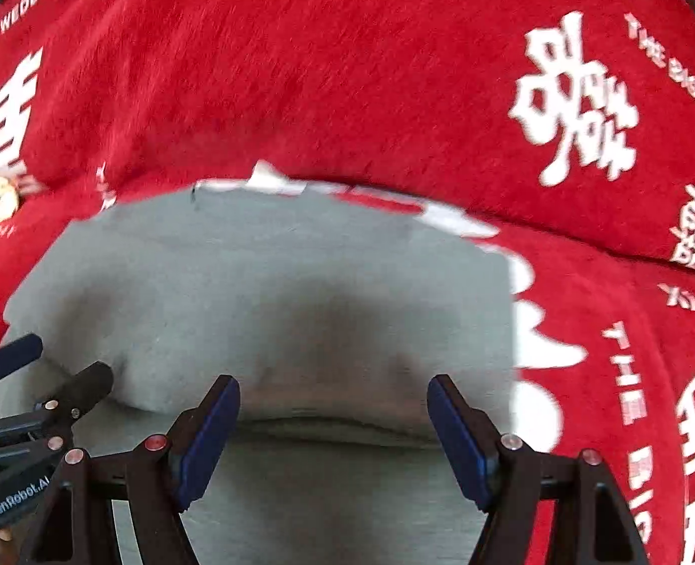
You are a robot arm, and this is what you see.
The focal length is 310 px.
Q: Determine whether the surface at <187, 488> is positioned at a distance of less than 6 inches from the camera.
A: Yep
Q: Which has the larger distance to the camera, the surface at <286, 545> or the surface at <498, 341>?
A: The surface at <498, 341> lies farther out.
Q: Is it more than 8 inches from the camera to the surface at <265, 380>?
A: Nope
